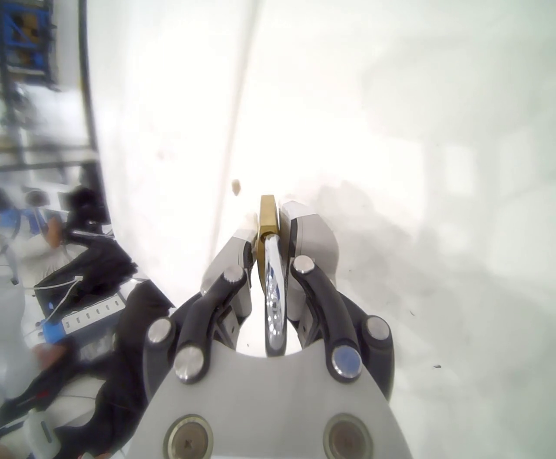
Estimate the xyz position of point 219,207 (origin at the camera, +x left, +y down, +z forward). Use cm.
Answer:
(5.4, -1.5, 20.4)

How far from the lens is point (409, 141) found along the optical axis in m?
0.098

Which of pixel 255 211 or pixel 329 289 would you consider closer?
pixel 329 289

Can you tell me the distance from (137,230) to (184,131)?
0.830 feet

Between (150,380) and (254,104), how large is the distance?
0.160m

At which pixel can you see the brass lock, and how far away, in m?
(268, 208), 0.104 m

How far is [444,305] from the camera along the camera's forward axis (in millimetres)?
105

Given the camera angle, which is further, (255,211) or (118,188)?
(118,188)

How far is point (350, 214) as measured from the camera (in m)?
0.126

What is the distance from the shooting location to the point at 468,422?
108 mm

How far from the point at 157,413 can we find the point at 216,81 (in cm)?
20.0

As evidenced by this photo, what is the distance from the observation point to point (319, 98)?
0.391 ft

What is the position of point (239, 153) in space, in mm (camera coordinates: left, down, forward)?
(29, -56, 170)

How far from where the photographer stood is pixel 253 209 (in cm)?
17.7

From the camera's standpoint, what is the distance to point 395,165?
0.105m

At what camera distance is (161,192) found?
270 millimetres

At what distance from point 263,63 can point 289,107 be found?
0.120ft

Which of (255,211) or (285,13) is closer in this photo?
(285,13)
